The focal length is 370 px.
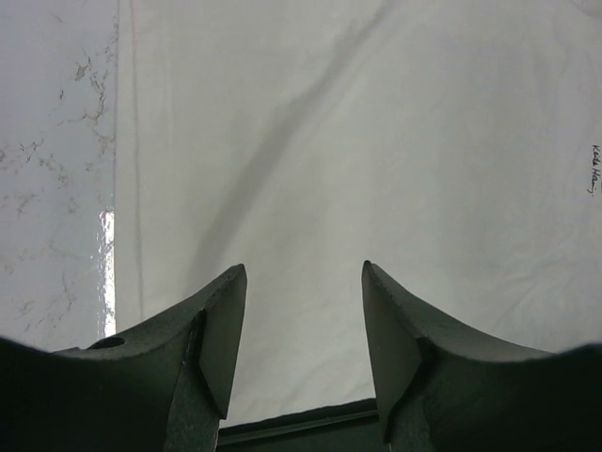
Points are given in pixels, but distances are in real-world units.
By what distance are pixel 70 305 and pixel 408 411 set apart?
0.275 meters

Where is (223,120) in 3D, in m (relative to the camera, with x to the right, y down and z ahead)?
(-0.069, -0.090, 0.307)

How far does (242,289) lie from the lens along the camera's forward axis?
14.6 centimetres

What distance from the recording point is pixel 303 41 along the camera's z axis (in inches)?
12.94

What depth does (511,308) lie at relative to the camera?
16.52 inches

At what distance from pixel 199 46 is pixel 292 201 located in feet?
0.485

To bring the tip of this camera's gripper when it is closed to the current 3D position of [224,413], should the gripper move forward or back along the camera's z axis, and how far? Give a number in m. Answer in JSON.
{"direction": "back", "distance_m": 0.038}

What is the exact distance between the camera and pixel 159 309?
293 mm

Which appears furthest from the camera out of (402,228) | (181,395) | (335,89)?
(402,228)

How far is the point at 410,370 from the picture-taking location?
0.264 feet

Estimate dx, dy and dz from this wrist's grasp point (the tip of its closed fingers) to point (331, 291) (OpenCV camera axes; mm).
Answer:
(25, 41, 194)

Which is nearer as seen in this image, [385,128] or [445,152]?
[385,128]

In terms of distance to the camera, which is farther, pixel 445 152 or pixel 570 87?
pixel 570 87

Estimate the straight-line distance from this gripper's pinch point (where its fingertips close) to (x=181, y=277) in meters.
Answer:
0.180

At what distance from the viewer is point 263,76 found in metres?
0.317

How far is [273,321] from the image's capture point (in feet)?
1.067

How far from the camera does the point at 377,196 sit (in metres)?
0.357

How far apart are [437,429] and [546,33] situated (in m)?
0.519

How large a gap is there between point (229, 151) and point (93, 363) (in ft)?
0.917

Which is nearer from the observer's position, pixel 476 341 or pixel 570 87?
pixel 476 341

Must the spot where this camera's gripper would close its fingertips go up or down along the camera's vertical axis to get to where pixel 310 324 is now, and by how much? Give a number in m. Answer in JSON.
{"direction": "down", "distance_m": 0.070}

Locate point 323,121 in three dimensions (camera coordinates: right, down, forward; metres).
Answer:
(0.015, -0.096, 0.336)

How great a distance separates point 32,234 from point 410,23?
382 millimetres

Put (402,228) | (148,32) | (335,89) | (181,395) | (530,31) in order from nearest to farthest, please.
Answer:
(181,395)
(148,32)
(335,89)
(402,228)
(530,31)

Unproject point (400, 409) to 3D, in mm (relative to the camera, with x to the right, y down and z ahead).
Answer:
(23, 45, 90)

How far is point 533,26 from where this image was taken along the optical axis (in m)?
0.422

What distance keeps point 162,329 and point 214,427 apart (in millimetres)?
37
